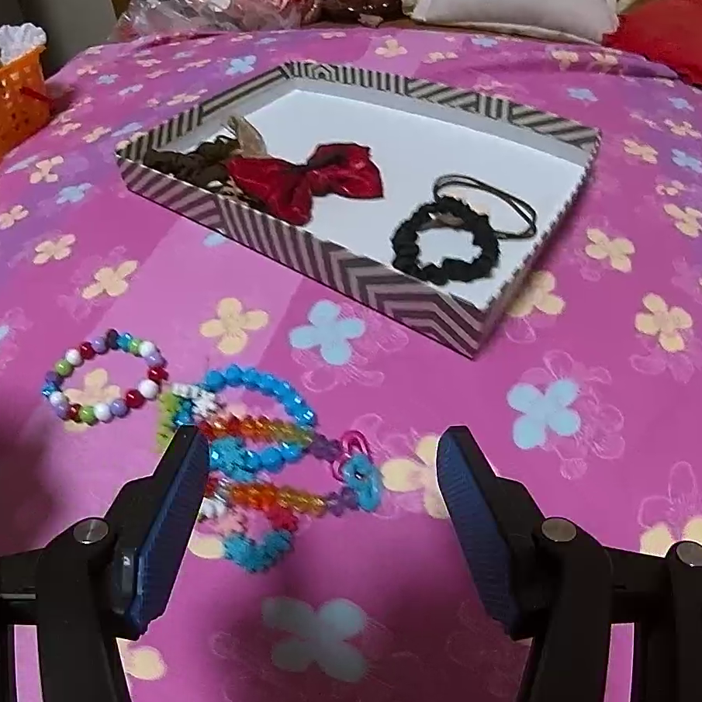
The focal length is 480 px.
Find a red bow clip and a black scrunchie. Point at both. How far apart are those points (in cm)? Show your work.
Red bow clip: at (339, 168), depth ≈ 32.7 cm
Black scrunchie: at (451, 214), depth ≈ 28.7 cm
Difference across the image ≈ 7.9 cm
Depth difference = 32.7 − 28.7 = 4.0 cm
Straight-line distance = √(difference across the image² + depth difference²) = √(7.9² + 4.0²) = 8.9 cm
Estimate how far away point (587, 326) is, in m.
0.226
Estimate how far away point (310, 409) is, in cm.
21.0
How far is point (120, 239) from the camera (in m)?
0.337
